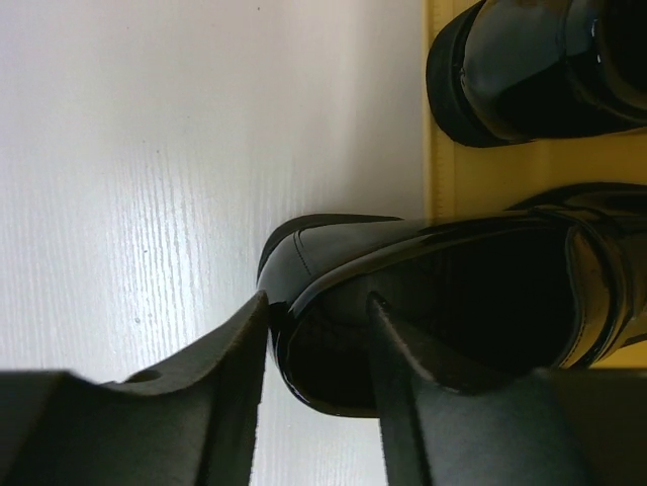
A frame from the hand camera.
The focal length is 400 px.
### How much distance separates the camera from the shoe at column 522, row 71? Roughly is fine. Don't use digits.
fifteen centimetres

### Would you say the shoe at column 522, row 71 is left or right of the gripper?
right

